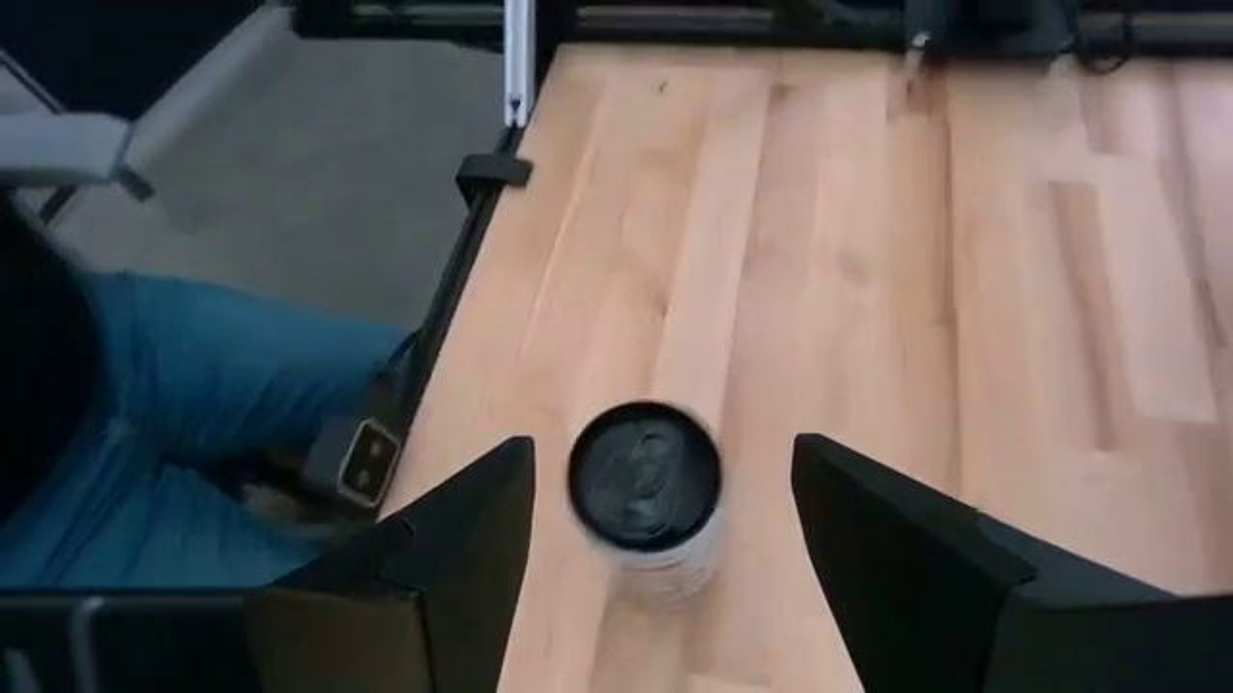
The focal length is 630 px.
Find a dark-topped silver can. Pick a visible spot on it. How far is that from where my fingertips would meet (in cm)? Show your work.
Where the fingertips would meet: pixel (671, 456), depth ≈ 10.9 cm
Dark-topped silver can: pixel (646, 501), depth ≈ 21.2 cm
Ahead = object depth - fingertip depth = 21.2 - 10.9 = 10.3 cm
Right of the fingertips ≈ 0.2 cm
Down from the fingertips ≈ 3.3 cm
Total distance = √(ahead² + right² + down²) = √(10.3² + 0.2² + 3.3²) = 10.8 cm
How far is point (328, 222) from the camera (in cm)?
162.8
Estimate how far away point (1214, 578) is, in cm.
31.0
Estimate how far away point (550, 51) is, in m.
0.576
